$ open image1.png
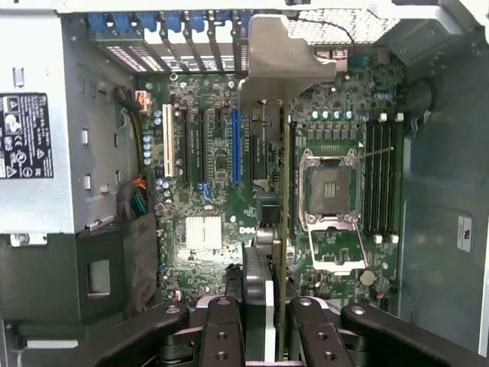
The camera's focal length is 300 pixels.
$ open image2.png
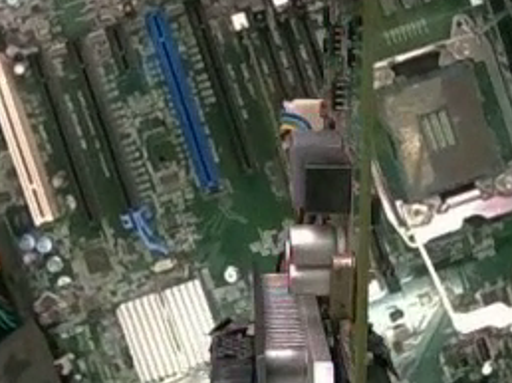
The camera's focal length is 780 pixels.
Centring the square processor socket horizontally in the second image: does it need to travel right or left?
left

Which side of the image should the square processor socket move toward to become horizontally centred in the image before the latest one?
left

